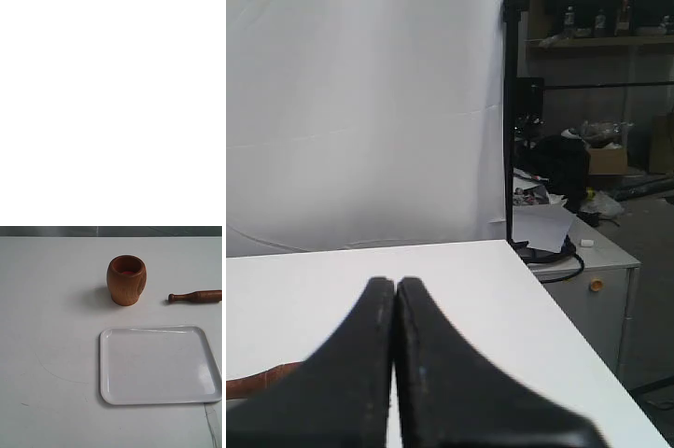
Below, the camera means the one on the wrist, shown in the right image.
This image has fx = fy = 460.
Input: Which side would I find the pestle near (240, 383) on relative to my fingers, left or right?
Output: Left
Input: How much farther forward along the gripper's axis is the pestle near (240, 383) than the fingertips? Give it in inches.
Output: 9.2 inches
